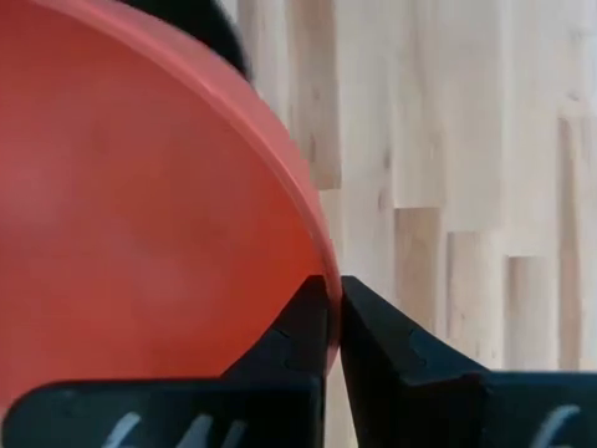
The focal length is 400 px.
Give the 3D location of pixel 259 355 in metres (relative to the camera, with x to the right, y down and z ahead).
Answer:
(-0.006, 0.021, 0.064)

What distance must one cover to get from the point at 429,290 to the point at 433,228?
0.054 metres

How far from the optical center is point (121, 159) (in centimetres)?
12.0

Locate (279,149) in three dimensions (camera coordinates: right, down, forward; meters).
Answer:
(-0.004, -0.015, 0.082)

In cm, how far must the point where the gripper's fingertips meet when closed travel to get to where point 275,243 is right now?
2.4

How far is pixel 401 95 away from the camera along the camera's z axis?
34.3cm

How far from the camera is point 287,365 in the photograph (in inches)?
2.40

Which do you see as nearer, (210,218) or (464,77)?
(210,218)

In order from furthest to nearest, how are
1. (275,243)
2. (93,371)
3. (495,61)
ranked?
(495,61), (93,371), (275,243)

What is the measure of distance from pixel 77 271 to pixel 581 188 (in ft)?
1.197

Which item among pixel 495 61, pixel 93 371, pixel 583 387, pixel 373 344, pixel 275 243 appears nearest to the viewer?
pixel 583 387

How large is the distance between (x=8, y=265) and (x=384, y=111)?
294 mm

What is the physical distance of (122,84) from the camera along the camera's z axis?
10.4 centimetres

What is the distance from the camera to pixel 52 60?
0.336 feet

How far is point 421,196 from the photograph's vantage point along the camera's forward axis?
347mm

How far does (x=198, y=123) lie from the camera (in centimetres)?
10.7

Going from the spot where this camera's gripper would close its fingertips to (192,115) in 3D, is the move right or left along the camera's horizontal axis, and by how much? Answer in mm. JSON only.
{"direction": "left", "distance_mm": 38}

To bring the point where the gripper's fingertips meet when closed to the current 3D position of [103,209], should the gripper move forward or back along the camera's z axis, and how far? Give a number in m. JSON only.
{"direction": "forward", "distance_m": 0.022}

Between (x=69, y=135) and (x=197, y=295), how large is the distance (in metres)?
0.064

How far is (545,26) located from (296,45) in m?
0.203

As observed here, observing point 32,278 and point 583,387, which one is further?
point 32,278

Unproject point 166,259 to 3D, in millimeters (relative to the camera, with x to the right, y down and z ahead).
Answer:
(-45, 12, 137)

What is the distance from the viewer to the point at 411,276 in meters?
0.353

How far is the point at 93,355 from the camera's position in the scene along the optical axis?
14.3cm

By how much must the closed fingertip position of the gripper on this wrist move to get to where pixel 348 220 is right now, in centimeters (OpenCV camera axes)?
(3.4, -2.2, 24.7)

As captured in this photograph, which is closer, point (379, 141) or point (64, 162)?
point (64, 162)

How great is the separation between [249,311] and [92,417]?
0.323 feet
